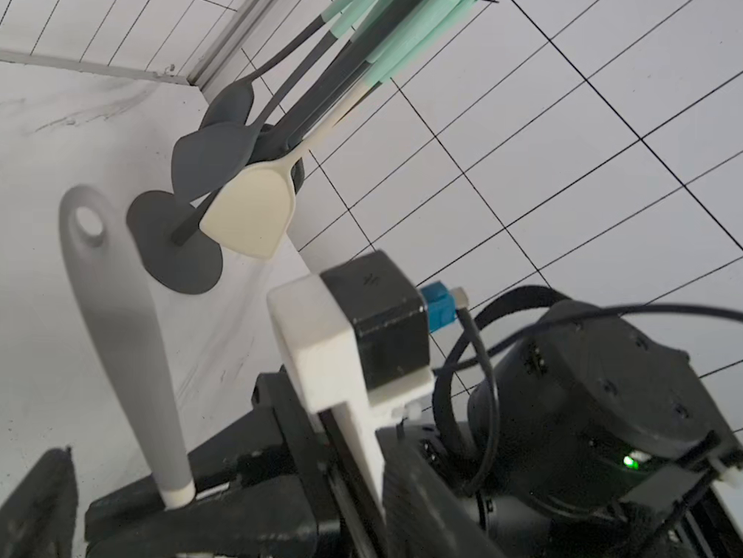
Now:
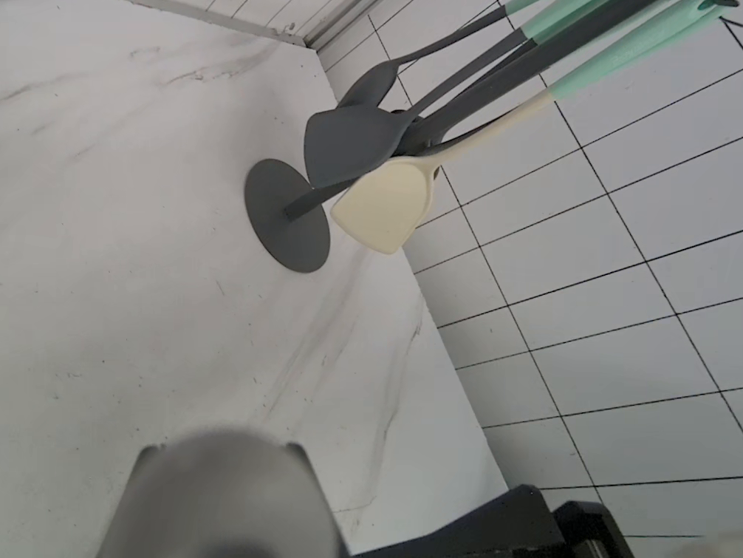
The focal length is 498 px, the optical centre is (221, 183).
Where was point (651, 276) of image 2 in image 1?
[511, 240]
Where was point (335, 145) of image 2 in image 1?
[198, 162]
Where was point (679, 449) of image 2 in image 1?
hidden
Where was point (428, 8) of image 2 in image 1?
[289, 33]
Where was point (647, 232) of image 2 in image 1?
[500, 201]
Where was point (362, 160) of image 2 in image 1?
[222, 172]
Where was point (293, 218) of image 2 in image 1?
[180, 243]
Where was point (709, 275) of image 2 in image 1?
[555, 230]
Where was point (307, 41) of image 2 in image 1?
[190, 79]
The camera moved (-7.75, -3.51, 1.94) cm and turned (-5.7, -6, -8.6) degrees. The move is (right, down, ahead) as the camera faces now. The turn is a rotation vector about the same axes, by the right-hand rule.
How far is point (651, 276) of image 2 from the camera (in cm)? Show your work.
Match in image 1: (511, 240)
Lens distortion: small
With the camera's turn undone = (511, 240) rotated by (5.7, 6, 8.6) degrees = (573, 242)
Parallax in x = 573 − 651 = -78 px
Pixels from centre = 573 − 221 = 352 px
Depth = (focal length × move right − pixels from centre × move ahead) / parallax = (498 × (-7.75) − 352 × 1.94) / (-78) = (-3859.5 − 682.88) / (-78) = -4542.38 / (-78) = 58.2 cm
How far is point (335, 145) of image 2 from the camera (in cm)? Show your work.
Match in image 1: (198, 162)
Lens distortion: small
With the camera's turn undone = (198, 162) rotated by (5.7, 6, 8.6) degrees = (257, 113)
Parallax in x = 257 − 335 = -78 px
Pixels from centre = 257 − 221 = 36 px
Depth = (focal length × move right − pixels from centre × move ahead) / parallax = (498 × (-7.75) − 36 × 1.94) / (-78) = (-3859.5 − 69.84) / (-78) = -3929.34 / (-78) = 50.4 cm
